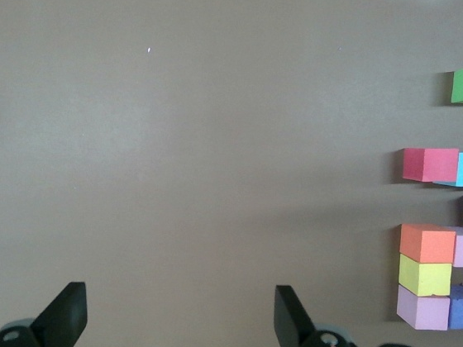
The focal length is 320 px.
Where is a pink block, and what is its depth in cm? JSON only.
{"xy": [425, 164], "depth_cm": 56.6}
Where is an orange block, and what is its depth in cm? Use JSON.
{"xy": [425, 243], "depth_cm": 58.0}
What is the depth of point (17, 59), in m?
0.62
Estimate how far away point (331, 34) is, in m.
0.61
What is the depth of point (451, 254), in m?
0.58
